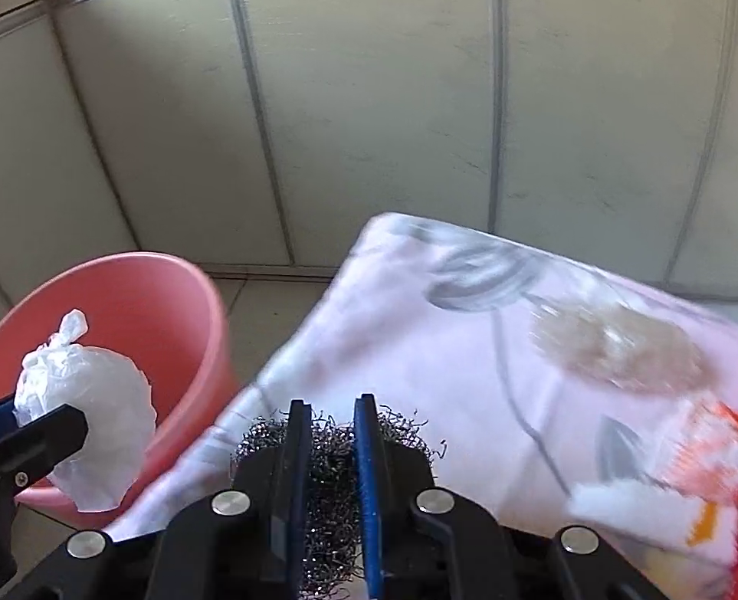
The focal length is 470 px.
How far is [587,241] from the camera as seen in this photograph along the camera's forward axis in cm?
82.9

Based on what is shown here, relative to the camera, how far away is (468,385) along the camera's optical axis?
261mm

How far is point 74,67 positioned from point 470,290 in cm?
86.3

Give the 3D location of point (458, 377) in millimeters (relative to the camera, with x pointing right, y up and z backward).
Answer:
(52, -44, -266)

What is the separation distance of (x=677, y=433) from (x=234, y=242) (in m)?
0.914

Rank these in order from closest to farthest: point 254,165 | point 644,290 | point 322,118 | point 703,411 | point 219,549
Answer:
point 219,549 → point 703,411 → point 644,290 → point 322,118 → point 254,165

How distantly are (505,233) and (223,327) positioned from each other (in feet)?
2.200

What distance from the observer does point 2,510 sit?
9.6 centimetres

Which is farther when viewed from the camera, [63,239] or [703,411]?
[63,239]

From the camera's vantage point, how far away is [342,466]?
0.382 ft

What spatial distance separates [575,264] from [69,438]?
0.305 m

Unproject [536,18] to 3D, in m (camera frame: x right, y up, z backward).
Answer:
(0.254, 0.406, -0.570)

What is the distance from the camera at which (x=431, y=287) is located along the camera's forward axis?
12.21 inches

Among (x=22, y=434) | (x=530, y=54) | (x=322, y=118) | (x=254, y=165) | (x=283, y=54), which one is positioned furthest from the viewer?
(x=254, y=165)

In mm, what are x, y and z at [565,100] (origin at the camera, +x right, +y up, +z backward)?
(316, 309, -651)

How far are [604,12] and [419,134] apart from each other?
0.368m

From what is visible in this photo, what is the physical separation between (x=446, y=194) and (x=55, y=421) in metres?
0.757

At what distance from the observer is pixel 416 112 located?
713 millimetres

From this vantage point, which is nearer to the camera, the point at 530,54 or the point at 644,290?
the point at 644,290

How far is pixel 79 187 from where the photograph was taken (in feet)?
2.587

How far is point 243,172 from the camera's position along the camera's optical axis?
83.7 centimetres

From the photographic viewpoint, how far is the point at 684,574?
0.164m

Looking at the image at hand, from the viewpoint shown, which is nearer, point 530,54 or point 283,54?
point 530,54
